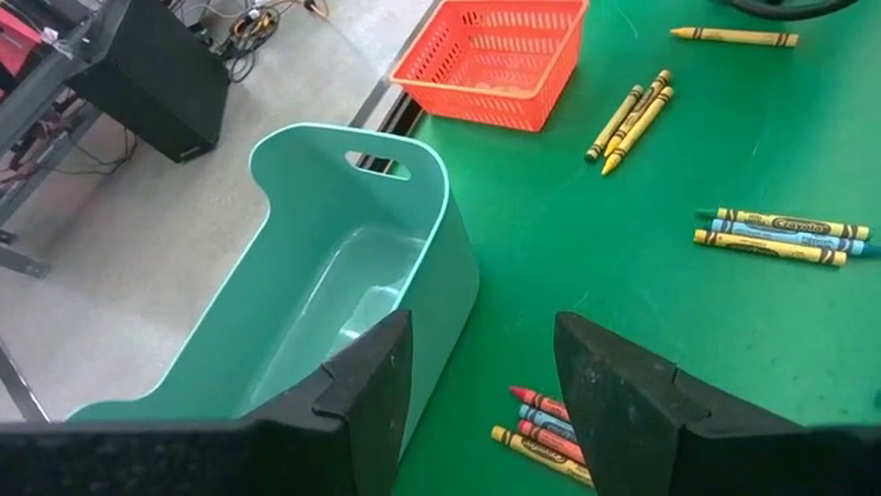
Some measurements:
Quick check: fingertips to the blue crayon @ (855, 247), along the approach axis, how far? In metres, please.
0.148 metres in the pointing direction.
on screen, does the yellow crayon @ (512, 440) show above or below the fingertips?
The yellow crayon @ (512, 440) appears below the fingertips in the frame.
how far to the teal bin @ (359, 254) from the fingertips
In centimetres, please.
The teal bin @ (359, 254) is 30.1 centimetres away.
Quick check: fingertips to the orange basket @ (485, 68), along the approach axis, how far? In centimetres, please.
Approximately 39.3 centimetres.
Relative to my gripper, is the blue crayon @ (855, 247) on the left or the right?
Right, judging by the image.
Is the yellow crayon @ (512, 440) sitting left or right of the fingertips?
Right, that's it.
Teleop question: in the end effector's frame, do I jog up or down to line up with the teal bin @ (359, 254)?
In the gripper frame, the vertical direction toward the teal bin @ (359, 254) is down.
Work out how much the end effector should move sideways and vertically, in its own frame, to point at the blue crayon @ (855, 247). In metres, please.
The gripper should go 0.229 metres right and 0.030 metres down.
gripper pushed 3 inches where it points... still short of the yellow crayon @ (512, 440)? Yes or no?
Yes.
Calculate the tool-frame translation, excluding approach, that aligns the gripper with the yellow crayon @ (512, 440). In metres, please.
Move 0.033 metres right and 0.152 metres down.
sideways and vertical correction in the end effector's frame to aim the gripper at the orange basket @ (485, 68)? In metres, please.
Go 0.030 metres right and 0.077 metres up.
